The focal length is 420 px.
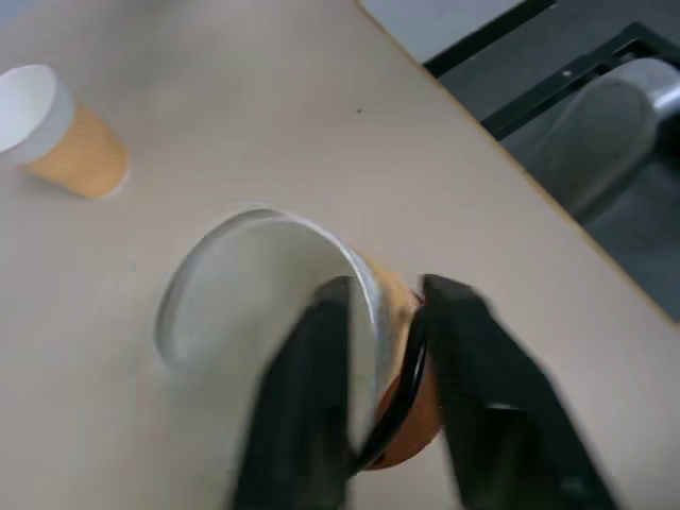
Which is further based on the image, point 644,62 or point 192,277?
point 644,62

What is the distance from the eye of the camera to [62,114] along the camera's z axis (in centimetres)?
27.4

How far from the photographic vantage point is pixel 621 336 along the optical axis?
8.41 inches

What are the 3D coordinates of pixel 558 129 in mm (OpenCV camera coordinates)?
(224, -131, 426)

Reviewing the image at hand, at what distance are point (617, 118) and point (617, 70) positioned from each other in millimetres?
45

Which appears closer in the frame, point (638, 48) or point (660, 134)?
point (660, 134)

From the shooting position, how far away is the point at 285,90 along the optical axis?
12.47 inches

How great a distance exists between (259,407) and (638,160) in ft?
1.440

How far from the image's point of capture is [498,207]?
252 mm

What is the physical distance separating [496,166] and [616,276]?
9.2cm

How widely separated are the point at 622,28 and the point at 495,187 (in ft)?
3.257

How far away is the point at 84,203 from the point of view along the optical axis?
1.093 ft

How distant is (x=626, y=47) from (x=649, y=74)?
731 mm

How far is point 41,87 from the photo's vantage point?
277mm

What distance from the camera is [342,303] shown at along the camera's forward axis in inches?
3.29

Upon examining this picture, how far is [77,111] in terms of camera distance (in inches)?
11.31

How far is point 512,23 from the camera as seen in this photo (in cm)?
98.8

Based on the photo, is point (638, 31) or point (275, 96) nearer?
point (275, 96)

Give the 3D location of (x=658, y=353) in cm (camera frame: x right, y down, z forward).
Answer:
(15.9, 4.9, 20.7)

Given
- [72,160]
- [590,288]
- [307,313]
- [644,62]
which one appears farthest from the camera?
[644,62]

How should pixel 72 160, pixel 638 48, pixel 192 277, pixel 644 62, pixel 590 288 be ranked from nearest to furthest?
pixel 192 277 < pixel 590 288 < pixel 72 160 < pixel 644 62 < pixel 638 48

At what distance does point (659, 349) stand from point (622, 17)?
1.063 metres

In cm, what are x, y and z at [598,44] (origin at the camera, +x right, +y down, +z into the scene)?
(58.8, -48.4, 93.9)
